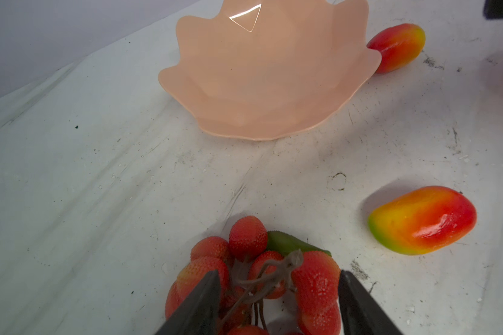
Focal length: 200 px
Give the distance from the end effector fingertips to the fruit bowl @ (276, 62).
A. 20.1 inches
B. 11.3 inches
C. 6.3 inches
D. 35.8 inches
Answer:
B.
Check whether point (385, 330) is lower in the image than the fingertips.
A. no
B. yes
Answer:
B.
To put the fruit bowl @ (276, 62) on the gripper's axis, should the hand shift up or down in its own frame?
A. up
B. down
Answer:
A.
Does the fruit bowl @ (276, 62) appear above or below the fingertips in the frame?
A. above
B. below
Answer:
A.
